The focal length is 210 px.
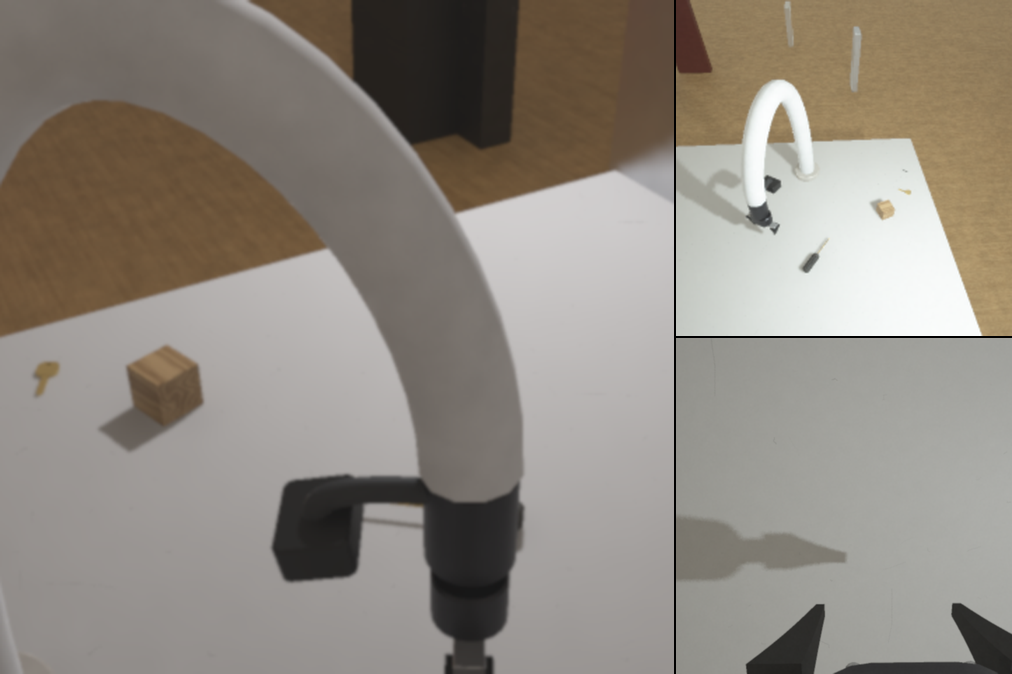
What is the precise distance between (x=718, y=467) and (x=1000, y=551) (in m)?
0.22

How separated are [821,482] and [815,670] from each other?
16.1cm

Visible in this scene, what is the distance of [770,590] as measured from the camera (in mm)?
172

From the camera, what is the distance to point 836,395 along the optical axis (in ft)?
0.46

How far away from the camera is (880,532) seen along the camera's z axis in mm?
157

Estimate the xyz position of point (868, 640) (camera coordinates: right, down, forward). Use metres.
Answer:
(0.021, 0.112, 0.176)

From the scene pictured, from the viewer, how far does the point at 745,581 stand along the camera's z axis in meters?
0.17

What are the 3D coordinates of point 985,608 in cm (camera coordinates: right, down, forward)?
(11.8, 8.5, 16.4)

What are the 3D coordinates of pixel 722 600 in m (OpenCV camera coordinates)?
(-0.094, 0.074, 0.176)

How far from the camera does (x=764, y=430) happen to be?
0.486 feet

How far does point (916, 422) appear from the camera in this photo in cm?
14.0

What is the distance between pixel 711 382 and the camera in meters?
0.14

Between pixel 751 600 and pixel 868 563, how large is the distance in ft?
0.32

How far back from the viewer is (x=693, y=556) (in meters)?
0.17

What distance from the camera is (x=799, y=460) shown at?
0.15 m
